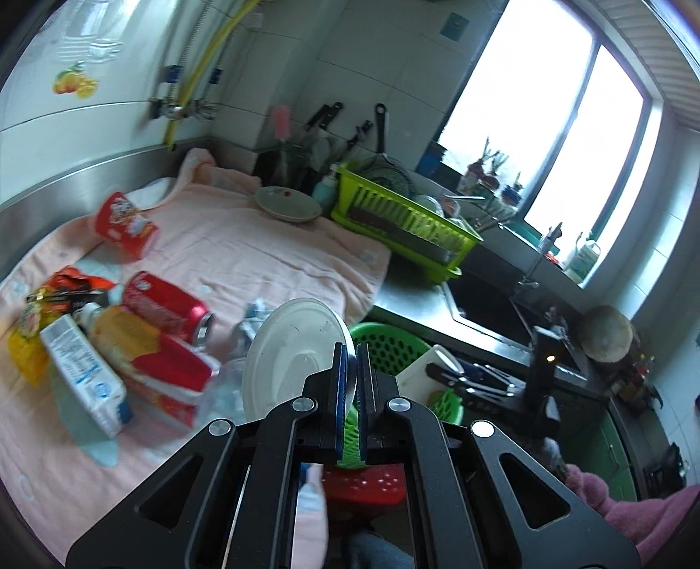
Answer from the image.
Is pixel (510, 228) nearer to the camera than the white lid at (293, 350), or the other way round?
white lid at (293, 350)

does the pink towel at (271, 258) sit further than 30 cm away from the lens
yes

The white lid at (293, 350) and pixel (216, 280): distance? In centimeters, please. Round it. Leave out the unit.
28

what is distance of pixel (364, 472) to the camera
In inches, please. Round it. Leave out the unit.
19

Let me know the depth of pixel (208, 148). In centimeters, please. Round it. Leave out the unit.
64

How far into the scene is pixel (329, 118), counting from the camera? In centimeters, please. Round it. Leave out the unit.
79

